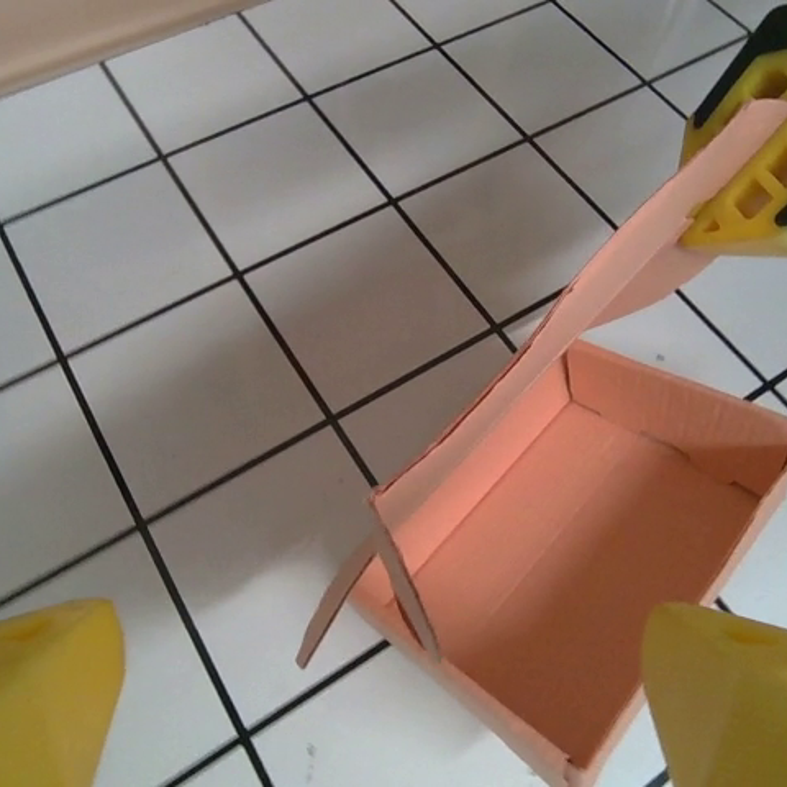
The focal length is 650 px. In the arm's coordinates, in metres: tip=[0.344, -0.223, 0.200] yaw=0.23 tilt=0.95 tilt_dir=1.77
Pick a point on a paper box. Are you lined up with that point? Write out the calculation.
Paper box: at (599, 491)
Where the gripper would land, going straight down: (359, 699)
Error right in the image: about 0.110 m
Error up in the image: about 0.088 m
Image right, in the arm's axes = (cos(yaw), sin(yaw)) = (cos(0.23), sin(0.23)) = (0.974, 0.228)
Image up, in the arm's axes = (-sin(yaw), cos(yaw)) = (-0.228, 0.974)
Move = error right * image right + error up * image up = 0.110 * (0.974, 0.228) + 0.088 * (-0.228, 0.974) = (0.087, 0.111) m
New position = tip + move = (0.344, -0.223) + (0.087, 0.111) = (0.431, -0.112) m
Distance to move = sqrt(0.087^2 + 0.111^2) = 0.141 m
Lined up (within 0.02 m)? 0.141 >= 0.02, so no
